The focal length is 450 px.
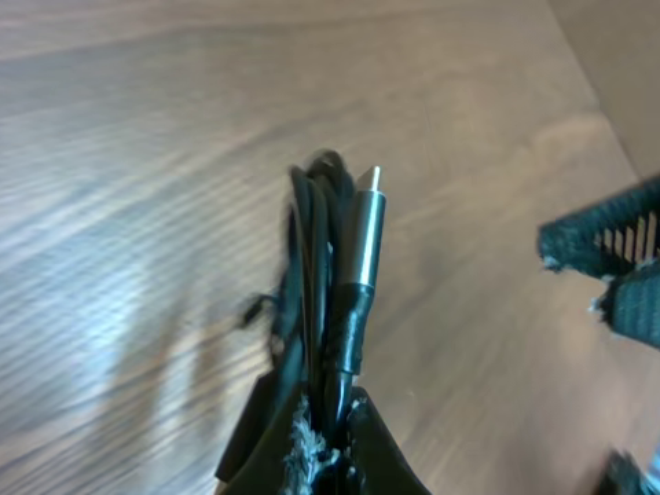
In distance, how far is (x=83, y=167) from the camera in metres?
0.30

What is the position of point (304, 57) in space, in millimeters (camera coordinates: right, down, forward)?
(-24, -181, 424)

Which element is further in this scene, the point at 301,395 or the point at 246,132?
the point at 246,132

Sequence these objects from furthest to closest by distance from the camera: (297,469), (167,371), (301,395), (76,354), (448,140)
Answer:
(448,140), (167,371), (76,354), (301,395), (297,469)

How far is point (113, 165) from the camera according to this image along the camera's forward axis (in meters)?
0.31

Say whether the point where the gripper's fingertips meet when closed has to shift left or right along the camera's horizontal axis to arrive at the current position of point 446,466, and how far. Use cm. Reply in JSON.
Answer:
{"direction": "right", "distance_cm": 10.1}

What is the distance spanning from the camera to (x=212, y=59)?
0.37 meters

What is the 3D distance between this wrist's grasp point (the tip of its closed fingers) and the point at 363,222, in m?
0.04

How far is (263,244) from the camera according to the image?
1.154ft

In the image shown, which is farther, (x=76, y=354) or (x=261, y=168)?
(x=261, y=168)

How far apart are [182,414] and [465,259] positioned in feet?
1.02

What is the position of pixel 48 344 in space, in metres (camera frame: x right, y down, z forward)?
(-0.166, 0.057, 0.264)

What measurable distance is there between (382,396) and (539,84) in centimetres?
52.5

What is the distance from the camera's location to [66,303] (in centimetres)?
27.4

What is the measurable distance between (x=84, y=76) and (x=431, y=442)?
396 millimetres

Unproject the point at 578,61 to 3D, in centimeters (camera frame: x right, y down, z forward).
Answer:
(41.5, -31.1, 73.4)

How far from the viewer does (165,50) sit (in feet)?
1.15

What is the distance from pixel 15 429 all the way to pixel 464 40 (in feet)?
1.98

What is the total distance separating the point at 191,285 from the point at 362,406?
0.842 feet

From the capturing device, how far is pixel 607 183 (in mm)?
676

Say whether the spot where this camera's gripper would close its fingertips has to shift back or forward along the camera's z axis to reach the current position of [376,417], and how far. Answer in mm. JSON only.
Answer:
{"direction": "back", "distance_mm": 19}

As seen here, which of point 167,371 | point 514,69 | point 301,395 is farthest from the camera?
point 514,69

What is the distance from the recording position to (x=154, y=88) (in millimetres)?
339

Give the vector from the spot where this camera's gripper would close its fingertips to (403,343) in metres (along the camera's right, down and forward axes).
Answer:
(0.065, 0.051, 0.303)

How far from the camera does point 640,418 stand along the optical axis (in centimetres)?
56.3

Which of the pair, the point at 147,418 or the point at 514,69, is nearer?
the point at 147,418

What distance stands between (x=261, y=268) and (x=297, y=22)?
250 mm
